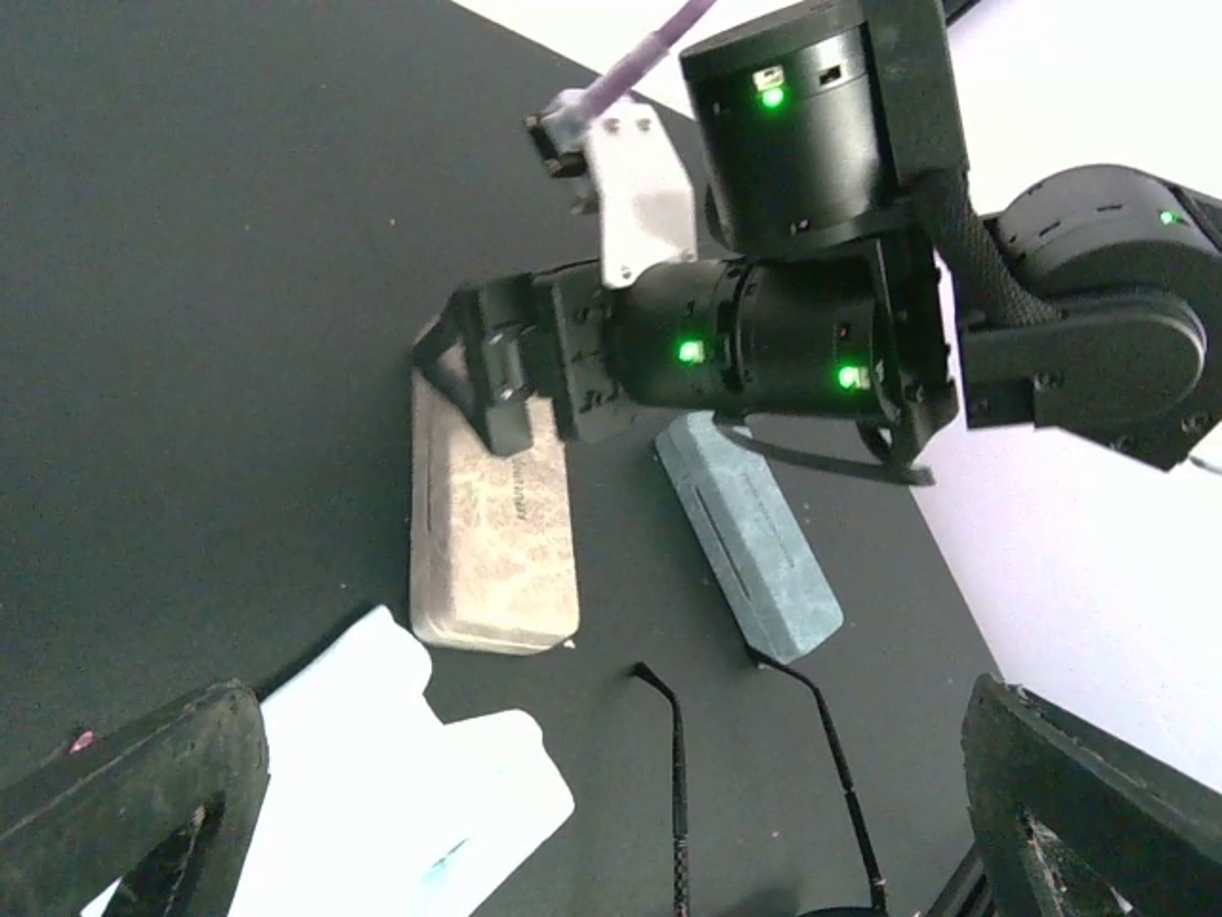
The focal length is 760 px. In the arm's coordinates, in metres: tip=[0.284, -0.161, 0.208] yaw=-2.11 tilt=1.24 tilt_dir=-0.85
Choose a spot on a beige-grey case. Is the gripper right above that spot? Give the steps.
Beige-grey case: pixel (493, 574)
Going straight down, the gripper lands at: (159, 900)
Gap right in the picture ≈ 0.075 m
Gap up in the picture ≈ 0.120 m
Picture right, in the arm's axes = (cos(yaw), sin(yaw)) = (cos(-2.11), sin(-2.11)) = (-0.513, -0.858)
Picture up, in the arm's axes = (-sin(yaw), cos(yaw)) = (0.858, -0.513)
Move = gap right · picture right + gap up · picture up = 0.075 · (-0.513, -0.858) + 0.120 · (0.858, -0.513) = (0.064, -0.126) m
Goal = tip + move = (0.284, -0.161) + (0.064, -0.126) = (0.348, -0.287) m
Length of the move = √(0.064² + (-0.126)²) = 0.141 m
Lined up (within 0.02 m)? 0.141 ≥ 0.02, so no
